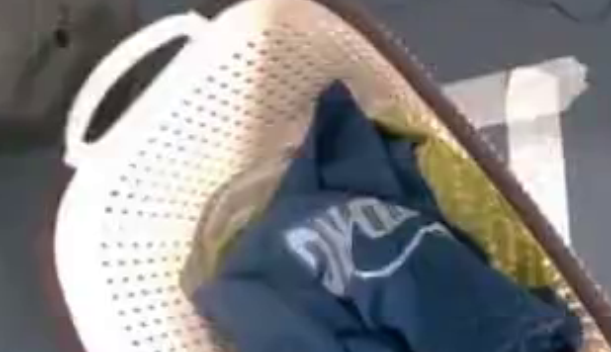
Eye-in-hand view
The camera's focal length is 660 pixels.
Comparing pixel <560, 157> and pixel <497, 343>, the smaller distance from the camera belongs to pixel <497, 343>.
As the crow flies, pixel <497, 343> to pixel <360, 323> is 138 mm.
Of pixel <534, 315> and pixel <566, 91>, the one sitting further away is pixel <566, 91>.
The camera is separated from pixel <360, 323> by 658 mm.
